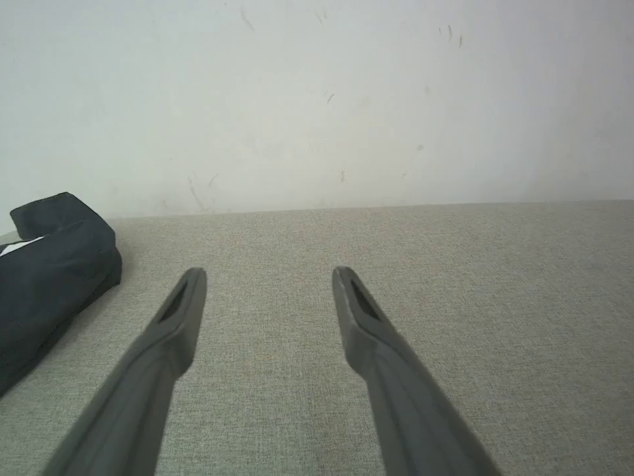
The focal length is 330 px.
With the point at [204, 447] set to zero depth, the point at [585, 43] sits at 11.7 in.
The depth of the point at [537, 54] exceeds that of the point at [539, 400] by 10.4 in.
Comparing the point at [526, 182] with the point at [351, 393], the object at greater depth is the point at [526, 182].
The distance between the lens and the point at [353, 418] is 8.2 in.
